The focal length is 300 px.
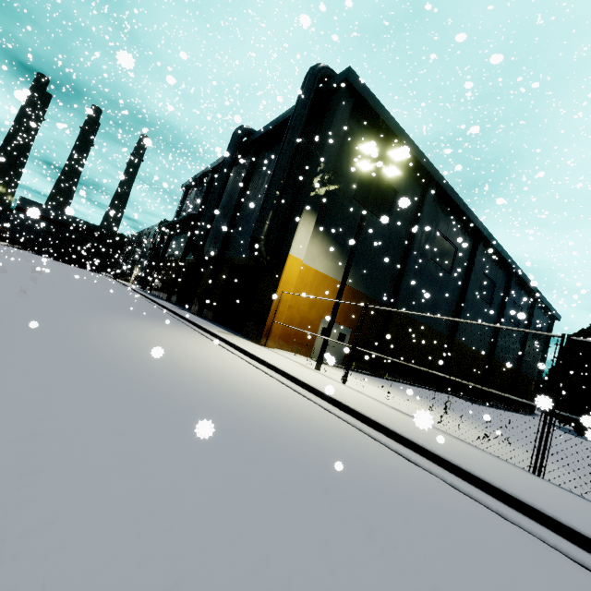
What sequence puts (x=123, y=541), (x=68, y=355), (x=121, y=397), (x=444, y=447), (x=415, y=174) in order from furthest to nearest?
1. (x=415, y=174)
2. (x=444, y=447)
3. (x=68, y=355)
4. (x=121, y=397)
5. (x=123, y=541)

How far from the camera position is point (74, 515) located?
6.50 feet

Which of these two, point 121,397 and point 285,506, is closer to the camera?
point 285,506

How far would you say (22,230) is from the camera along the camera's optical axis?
221ft

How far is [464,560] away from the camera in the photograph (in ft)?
9.36

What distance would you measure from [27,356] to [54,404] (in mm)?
1825

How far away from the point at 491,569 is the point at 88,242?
7185 centimetres

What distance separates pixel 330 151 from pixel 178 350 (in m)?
13.4

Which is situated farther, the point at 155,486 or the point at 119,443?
the point at 119,443

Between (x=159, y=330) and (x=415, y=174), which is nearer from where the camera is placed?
(x=159, y=330)

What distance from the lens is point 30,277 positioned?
50.5ft

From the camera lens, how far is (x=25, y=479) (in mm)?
2160

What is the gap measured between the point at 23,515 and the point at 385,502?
3.40 meters

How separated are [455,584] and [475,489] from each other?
270 cm

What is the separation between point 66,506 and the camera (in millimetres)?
2035

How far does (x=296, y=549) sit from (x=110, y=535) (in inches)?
52.8

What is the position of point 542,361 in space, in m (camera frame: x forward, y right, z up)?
(45.41, 37.96, -10.15)

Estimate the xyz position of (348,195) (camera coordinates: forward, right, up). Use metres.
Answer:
(18.22, 3.27, 6.18)

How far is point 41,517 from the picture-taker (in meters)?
1.90

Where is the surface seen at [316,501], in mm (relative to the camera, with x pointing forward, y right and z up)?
(3055, 215, -2134)

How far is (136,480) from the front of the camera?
98.7 inches

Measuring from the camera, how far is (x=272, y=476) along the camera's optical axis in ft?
10.8

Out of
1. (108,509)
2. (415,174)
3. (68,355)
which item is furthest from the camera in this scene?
(415,174)
